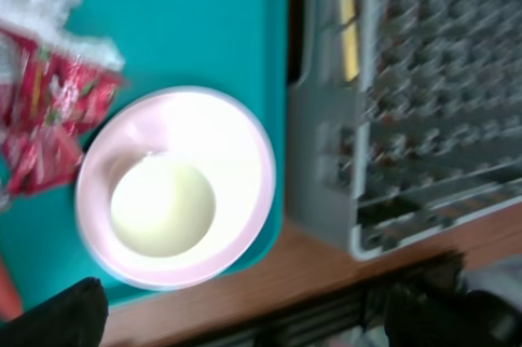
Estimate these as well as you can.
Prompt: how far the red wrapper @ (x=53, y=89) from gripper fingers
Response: ~0.186m

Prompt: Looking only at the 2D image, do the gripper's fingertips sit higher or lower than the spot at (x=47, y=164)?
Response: lower

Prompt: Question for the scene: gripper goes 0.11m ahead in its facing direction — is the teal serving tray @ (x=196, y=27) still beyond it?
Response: yes

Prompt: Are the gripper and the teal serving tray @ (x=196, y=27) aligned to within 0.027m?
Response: no

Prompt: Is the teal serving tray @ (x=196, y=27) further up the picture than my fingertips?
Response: yes

